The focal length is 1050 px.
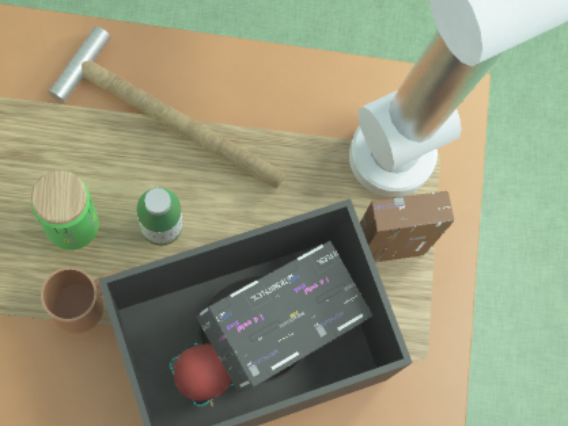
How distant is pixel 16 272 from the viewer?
4.346ft

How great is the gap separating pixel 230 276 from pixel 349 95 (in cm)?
30.0

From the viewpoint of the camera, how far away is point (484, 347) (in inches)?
89.55

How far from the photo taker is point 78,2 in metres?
2.424

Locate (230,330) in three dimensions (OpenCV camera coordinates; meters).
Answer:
(-0.059, 0.129, 1.152)

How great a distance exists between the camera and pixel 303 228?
4.055 ft

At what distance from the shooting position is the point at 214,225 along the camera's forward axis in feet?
4.461

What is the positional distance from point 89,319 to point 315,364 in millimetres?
288

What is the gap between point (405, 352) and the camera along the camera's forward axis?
1.162 m

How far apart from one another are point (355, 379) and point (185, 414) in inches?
9.95

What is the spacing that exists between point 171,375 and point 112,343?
8.5 centimetres

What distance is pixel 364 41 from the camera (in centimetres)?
245.0

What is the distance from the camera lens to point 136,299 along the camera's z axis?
1.292 m

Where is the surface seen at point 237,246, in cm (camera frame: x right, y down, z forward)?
(-5.4, 3.8, 120.4)

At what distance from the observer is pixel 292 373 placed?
131.3 centimetres

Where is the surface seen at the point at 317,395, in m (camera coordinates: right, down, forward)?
(0.036, 0.199, 1.141)

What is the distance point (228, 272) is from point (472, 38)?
54.0 centimetres
